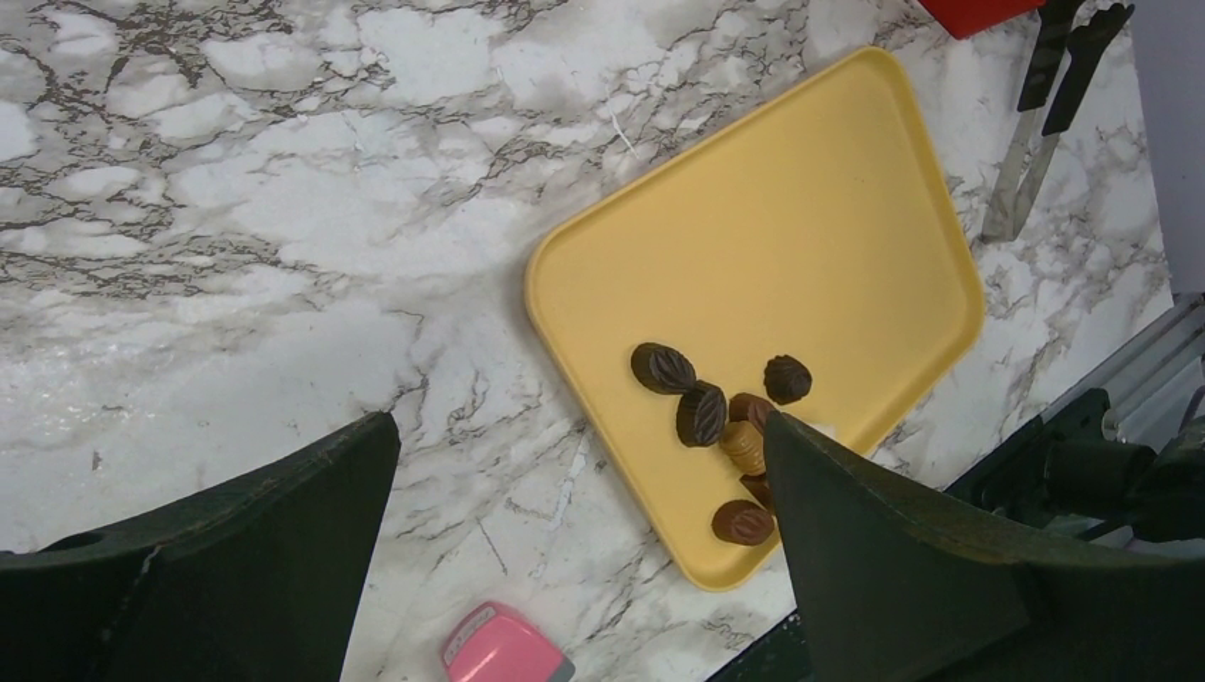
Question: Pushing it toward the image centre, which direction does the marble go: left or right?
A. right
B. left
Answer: A. right

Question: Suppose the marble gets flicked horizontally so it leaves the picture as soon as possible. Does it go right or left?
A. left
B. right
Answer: A. left

